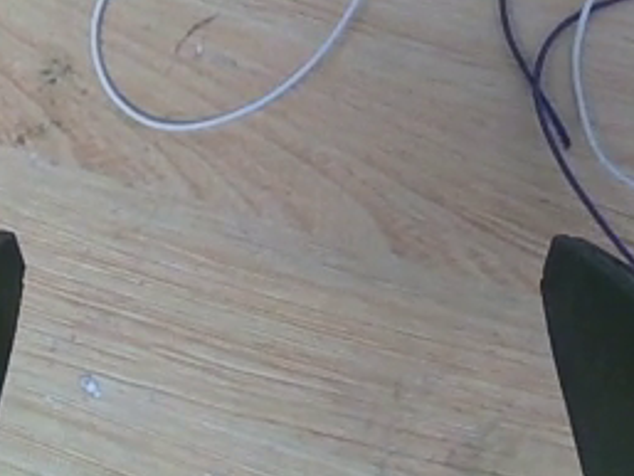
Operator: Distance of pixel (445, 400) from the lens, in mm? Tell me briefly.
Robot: Relative to the camera, pixel (445, 400) sits at a depth of 254 mm.
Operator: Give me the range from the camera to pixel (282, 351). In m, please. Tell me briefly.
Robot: The range from the camera to pixel (282, 351) is 0.259 m.
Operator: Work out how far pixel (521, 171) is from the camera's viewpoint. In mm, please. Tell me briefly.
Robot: Pixel (521, 171) appears at a camera distance of 264 mm.
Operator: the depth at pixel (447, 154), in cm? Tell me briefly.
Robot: From where the picture was taken, pixel (447, 154) is about 26.6 cm away.
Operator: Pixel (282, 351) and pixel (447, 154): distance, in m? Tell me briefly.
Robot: The distance separating pixel (282, 351) and pixel (447, 154) is roughly 0.070 m.
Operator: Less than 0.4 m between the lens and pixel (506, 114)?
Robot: yep
